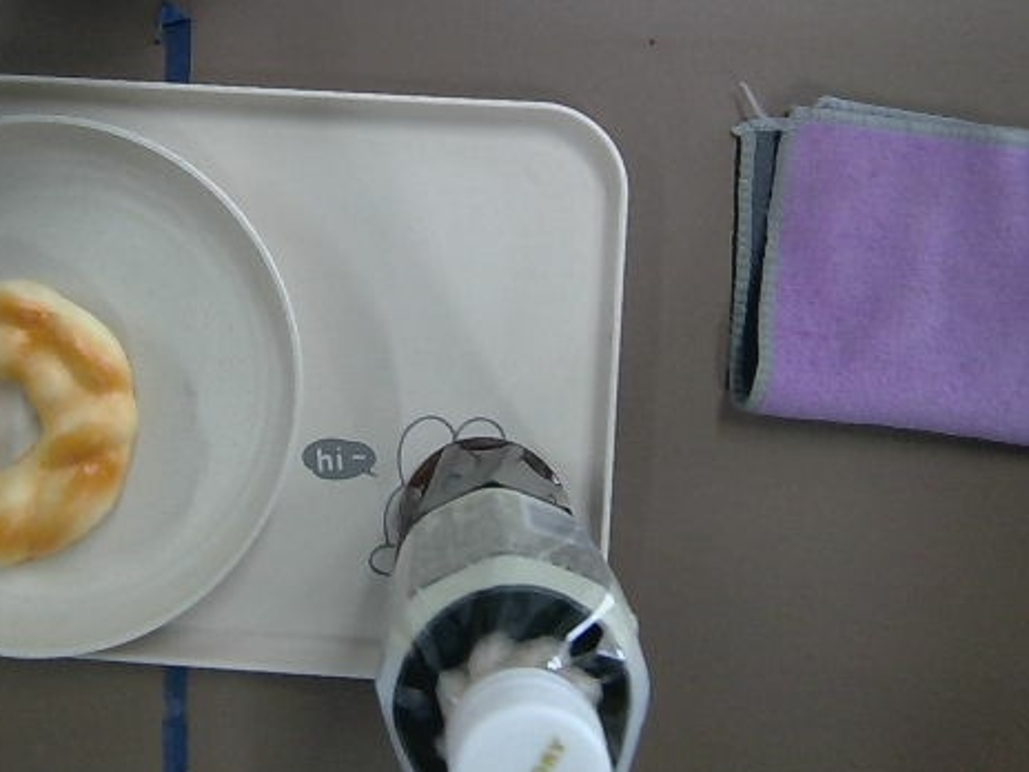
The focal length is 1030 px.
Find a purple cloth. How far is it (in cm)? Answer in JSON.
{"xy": [932, 289], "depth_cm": 38.5}
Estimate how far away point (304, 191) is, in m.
0.401
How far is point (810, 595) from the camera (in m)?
0.395
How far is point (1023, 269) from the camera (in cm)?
38.7
